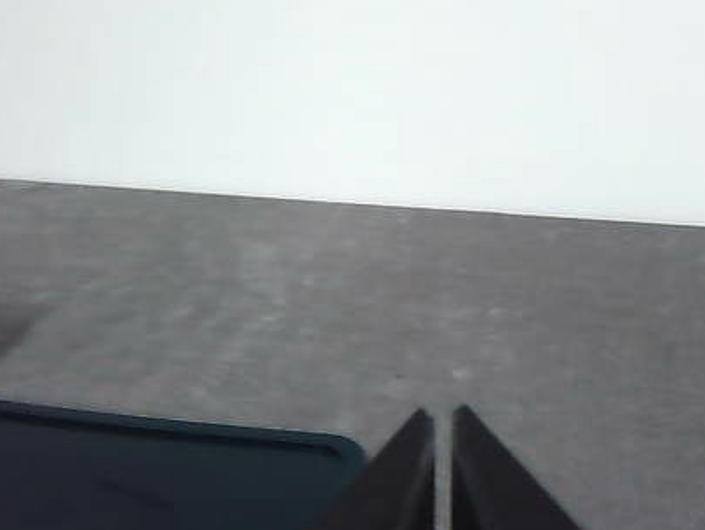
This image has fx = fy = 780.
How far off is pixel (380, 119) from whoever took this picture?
around 72.6 centimetres

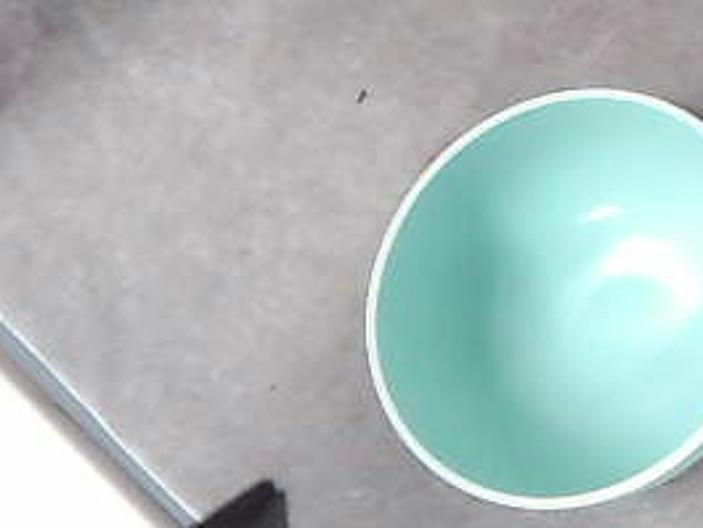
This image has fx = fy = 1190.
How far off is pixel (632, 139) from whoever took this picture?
around 34.0 centimetres

